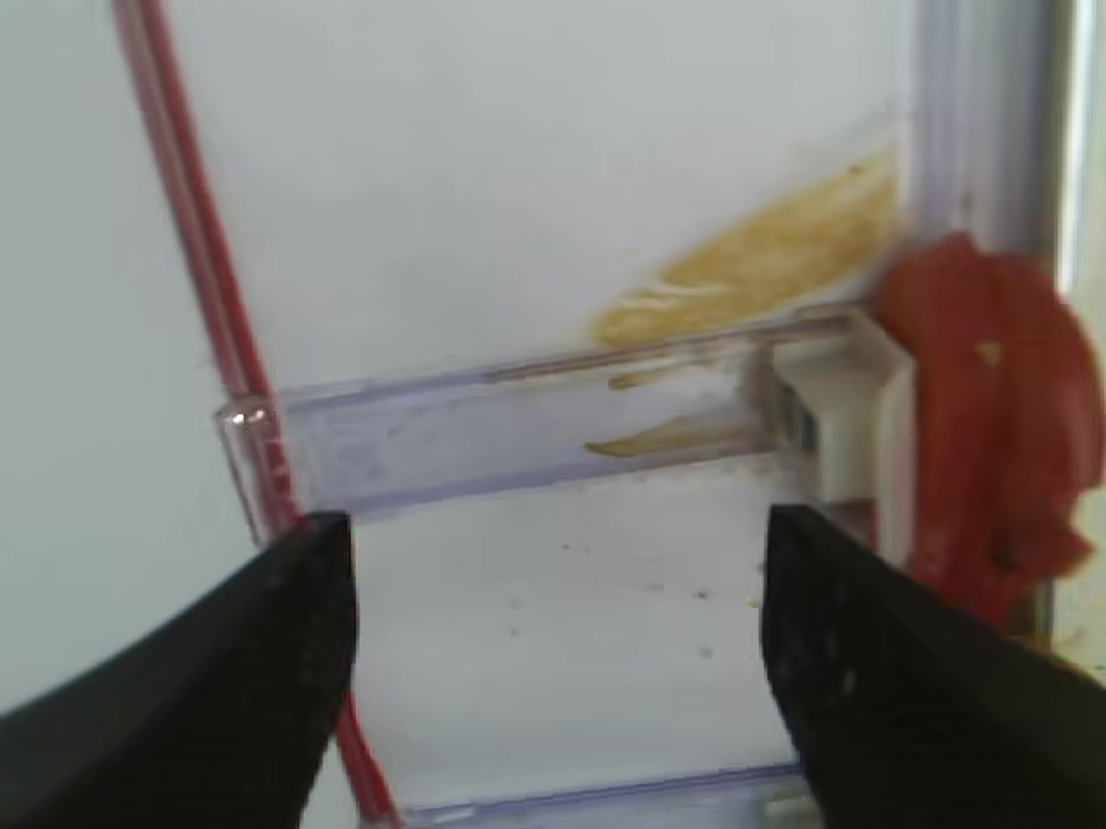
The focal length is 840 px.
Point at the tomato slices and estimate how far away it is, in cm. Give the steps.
Location: (977, 434)
Edges: (976, 245), (1023, 598)
Size in pixels = sqrt((1023 - 976)^2 + (598 - 245)^2) = 356 px
Actual size: about 6.6 cm
Distance = focal length * actual size / size in pixels = 840 * 6.6 / 356 = 15.6 cm
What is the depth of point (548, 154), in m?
0.191
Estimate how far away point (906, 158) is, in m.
0.188
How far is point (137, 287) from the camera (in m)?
0.205
